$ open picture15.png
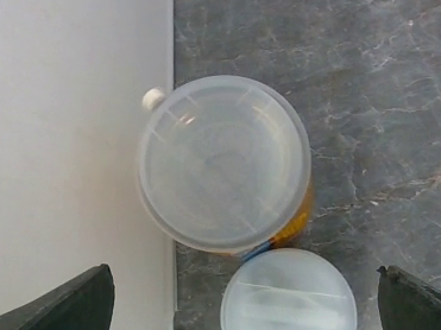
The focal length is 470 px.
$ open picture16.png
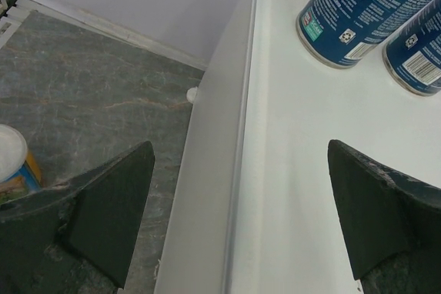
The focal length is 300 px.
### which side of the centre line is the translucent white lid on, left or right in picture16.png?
left

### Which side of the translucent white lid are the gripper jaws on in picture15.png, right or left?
left

